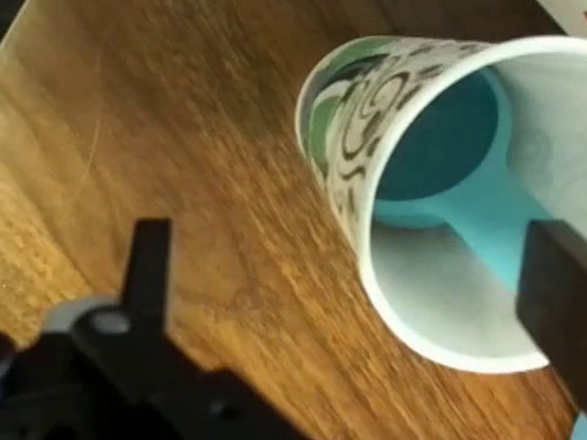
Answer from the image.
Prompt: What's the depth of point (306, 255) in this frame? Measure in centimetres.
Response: 34.8 cm

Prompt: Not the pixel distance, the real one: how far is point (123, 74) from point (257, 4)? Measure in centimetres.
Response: 5.5 cm

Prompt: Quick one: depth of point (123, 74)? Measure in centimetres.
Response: 30.3 cm

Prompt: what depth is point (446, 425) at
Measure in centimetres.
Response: 40.0 cm

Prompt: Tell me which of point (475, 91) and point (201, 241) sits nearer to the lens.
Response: point (475, 91)

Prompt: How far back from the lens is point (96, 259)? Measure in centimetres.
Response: 32.5 cm

